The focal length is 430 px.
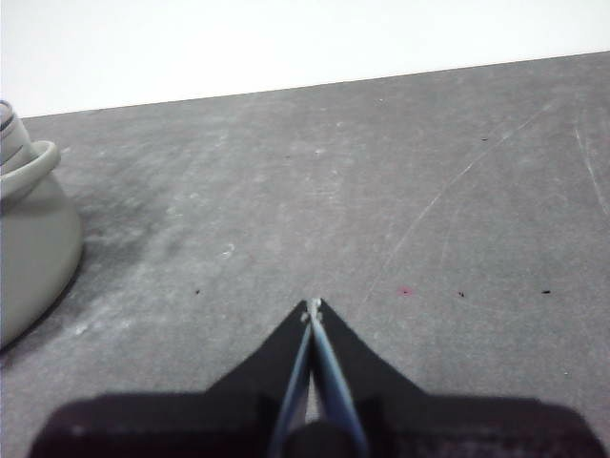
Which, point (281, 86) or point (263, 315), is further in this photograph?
point (281, 86)

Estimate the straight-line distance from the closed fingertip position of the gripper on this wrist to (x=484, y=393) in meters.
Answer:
0.146

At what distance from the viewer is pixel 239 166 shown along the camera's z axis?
0.518m

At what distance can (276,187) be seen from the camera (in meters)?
0.458

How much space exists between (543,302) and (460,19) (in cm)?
53.0

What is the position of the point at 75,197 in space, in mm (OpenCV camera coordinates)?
(-282, -36, 514)

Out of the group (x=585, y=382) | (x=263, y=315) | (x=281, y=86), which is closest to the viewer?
(x=585, y=382)

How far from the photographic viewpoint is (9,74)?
807 millimetres

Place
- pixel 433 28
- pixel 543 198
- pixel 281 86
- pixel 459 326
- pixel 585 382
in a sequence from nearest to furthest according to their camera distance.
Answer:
pixel 585 382 → pixel 459 326 → pixel 543 198 → pixel 433 28 → pixel 281 86

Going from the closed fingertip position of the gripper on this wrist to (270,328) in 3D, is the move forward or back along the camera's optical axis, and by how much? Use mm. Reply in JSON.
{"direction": "forward", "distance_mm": 158}

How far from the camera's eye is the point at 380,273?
319 mm

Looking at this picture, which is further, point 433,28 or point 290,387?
point 433,28

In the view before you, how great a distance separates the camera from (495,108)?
1.760 feet

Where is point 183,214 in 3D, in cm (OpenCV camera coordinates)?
(-13.3, -1.4, 44.1)

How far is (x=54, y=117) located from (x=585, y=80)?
89.4 centimetres

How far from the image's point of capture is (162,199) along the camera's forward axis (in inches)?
18.62

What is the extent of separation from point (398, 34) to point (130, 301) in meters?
0.568

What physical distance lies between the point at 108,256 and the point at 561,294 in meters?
0.368

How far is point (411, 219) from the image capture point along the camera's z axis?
0.369 m

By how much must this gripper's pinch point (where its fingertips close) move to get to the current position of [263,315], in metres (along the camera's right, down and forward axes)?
(-0.035, 0.036, 0.170)

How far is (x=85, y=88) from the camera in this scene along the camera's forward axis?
0.808 metres

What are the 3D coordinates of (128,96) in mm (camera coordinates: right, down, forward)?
(-345, -245, 807)

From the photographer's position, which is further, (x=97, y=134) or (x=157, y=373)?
(x=97, y=134)

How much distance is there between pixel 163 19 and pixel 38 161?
0.543 metres

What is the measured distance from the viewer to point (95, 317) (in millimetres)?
328

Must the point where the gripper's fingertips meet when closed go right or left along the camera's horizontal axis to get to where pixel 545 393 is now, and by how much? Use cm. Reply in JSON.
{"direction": "right", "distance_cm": 12.1}

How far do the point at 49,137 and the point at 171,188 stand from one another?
0.375m
